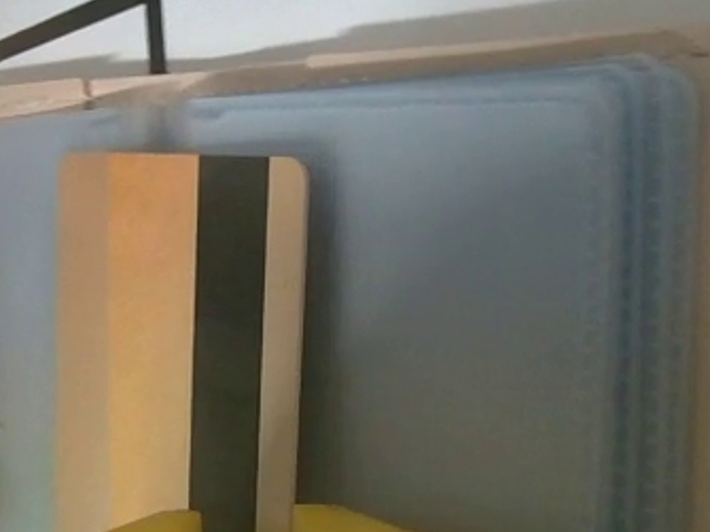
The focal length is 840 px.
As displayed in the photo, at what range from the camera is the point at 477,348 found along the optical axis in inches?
3.52

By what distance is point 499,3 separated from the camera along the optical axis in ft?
0.303

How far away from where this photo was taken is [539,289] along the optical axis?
3.38 inches

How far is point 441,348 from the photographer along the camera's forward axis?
9.1 cm

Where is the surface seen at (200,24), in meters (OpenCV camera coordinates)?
(-0.022, -0.035, 0.118)

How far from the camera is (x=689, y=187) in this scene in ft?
0.271

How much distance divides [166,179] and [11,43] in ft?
0.226

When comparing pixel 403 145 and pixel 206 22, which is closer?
pixel 403 145

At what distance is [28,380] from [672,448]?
100mm

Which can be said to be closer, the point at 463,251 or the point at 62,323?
the point at 463,251

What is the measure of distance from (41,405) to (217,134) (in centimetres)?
6.0

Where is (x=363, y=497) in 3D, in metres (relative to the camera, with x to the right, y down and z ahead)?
(0.001, 0.027, 0.098)

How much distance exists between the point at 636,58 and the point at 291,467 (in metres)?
0.055

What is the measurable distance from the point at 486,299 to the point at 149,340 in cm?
4.1

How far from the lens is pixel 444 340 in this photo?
0.091m

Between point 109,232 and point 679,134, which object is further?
point 109,232

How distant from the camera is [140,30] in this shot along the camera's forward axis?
125 millimetres

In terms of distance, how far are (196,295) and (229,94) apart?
0.101 ft

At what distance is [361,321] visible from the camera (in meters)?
0.097

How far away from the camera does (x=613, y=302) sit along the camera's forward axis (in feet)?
0.271

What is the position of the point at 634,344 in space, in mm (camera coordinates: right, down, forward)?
(26, 7, 83)
